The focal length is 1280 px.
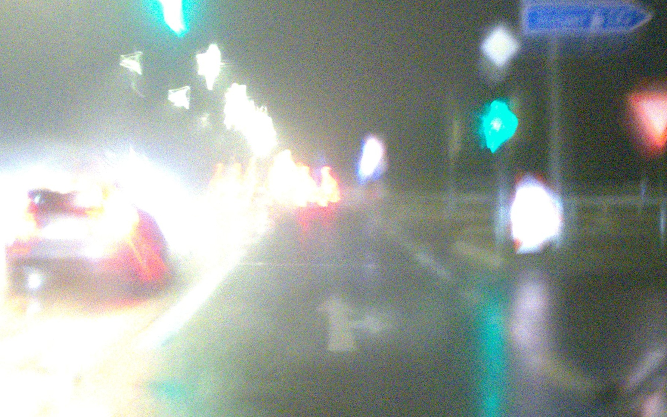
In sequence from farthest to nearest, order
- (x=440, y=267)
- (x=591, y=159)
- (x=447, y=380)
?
1. (x=591, y=159)
2. (x=440, y=267)
3. (x=447, y=380)

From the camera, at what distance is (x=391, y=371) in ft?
31.9

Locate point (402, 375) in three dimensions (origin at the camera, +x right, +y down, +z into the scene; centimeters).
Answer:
(51, 124, 953)

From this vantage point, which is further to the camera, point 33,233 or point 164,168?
point 33,233

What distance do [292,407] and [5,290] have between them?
8.12m

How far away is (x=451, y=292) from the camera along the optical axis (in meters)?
15.5

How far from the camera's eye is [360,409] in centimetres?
818

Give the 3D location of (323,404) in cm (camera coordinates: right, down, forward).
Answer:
(-7, 126, 828)

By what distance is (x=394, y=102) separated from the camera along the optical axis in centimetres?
6458

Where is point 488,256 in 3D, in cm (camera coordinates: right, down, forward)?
(282, 87, 2328)

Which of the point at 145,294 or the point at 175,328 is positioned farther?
the point at 145,294

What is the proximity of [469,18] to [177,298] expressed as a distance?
1228 centimetres

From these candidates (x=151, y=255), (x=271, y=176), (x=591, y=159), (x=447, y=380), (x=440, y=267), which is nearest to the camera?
(x=447, y=380)

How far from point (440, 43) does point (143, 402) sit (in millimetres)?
19529

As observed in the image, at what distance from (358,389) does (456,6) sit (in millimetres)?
18653

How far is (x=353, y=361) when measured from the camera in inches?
397

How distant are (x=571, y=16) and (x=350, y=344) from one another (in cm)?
1521

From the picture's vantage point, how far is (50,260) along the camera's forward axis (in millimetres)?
15567

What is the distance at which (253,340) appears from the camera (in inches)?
424

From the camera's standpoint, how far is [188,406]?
8.24m

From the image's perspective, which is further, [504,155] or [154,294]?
[504,155]

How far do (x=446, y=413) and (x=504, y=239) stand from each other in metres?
15.4

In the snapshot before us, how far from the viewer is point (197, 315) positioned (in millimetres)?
13077
